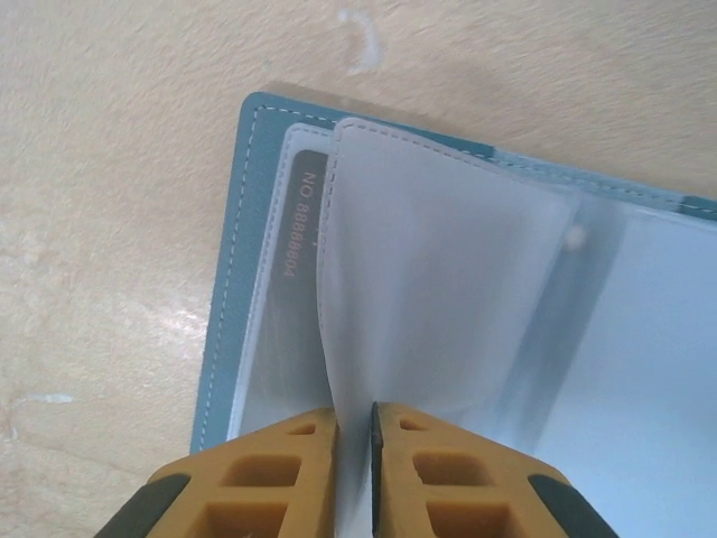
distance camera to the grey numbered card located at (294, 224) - 11 centimeters
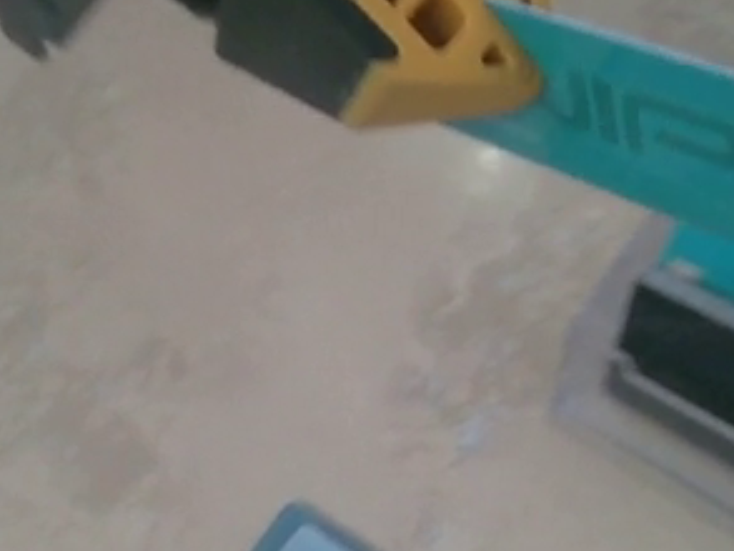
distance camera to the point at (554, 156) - 22 centimeters
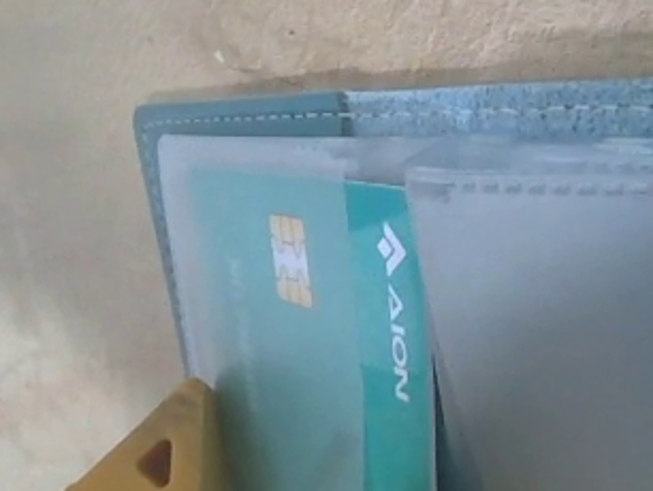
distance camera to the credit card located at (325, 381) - 10 centimeters
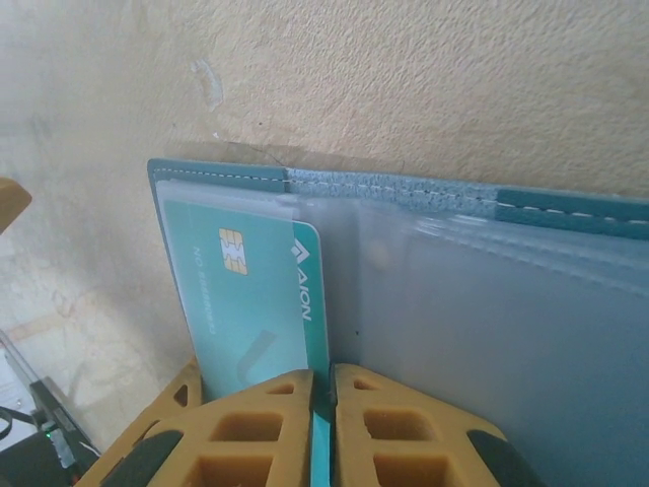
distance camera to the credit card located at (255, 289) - 10 centimeters
